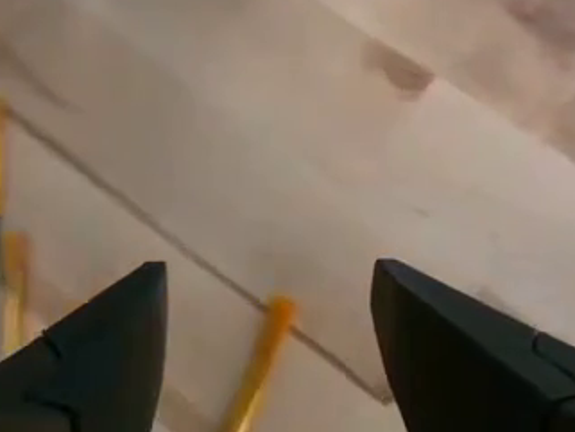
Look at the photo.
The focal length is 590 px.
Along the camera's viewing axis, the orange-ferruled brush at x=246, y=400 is 7 inches out.
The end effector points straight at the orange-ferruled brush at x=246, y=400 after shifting 0 inches left and 2 inches down.
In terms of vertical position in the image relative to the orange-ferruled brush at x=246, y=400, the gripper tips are further up.
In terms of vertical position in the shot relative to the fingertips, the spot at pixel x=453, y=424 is further down.
